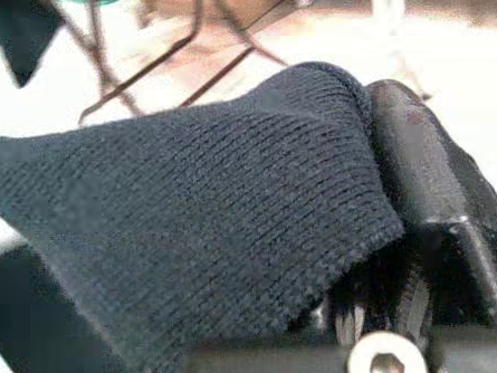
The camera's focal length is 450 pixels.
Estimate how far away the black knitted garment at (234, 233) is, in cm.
6.0
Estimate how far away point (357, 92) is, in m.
0.076
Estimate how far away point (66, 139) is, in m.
0.063
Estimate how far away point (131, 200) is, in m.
0.057
